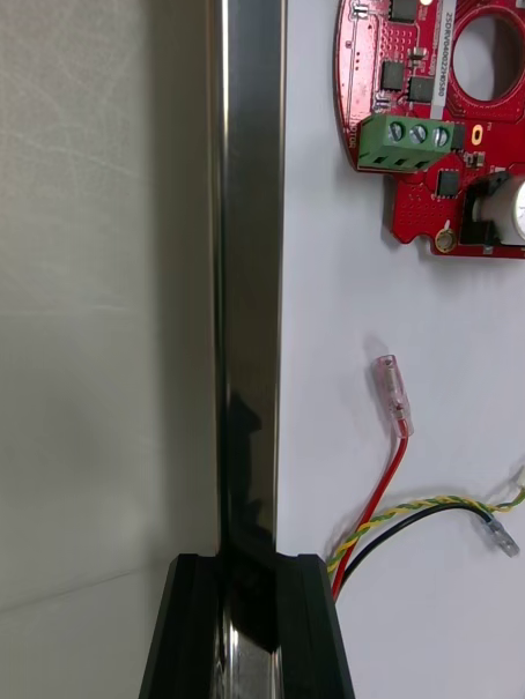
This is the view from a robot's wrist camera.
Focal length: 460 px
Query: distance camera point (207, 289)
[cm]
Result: 10.8 cm.
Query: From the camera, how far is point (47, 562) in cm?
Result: 11.1 cm.
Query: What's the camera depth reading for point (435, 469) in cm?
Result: 15.4 cm.
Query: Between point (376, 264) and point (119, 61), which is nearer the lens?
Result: Point (119, 61).
